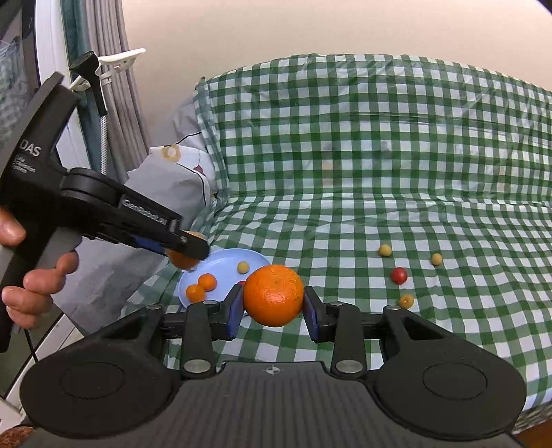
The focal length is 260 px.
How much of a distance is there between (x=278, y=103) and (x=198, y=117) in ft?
0.845

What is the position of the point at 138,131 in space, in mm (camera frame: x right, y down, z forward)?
(-621, -456, 1004)

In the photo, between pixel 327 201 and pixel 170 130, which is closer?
pixel 327 201

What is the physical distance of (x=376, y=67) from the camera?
591 millimetres

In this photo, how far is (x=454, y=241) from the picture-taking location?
504 mm

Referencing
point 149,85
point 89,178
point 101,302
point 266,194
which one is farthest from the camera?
point 149,85

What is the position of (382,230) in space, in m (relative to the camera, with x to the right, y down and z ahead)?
(0.262, -0.001, 0.585)

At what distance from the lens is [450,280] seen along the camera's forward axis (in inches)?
16.68

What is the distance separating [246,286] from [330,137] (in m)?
0.674

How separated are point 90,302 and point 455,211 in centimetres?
87.3

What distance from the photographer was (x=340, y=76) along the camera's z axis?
625 millimetres

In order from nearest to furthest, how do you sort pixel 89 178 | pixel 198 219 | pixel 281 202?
1. pixel 89 178
2. pixel 198 219
3. pixel 281 202

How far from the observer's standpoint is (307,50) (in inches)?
28.09

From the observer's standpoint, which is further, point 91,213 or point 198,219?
point 198,219

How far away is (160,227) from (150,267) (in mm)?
446

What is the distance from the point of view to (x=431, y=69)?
1.778 feet

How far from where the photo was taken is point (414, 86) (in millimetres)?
578

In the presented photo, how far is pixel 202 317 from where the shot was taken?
83mm

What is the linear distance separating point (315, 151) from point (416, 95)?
1.173ft

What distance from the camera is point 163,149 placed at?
752 mm

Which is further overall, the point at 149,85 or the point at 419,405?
the point at 149,85

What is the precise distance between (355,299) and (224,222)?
40.2cm

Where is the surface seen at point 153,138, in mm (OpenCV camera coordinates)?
(-575, -442, 1087)
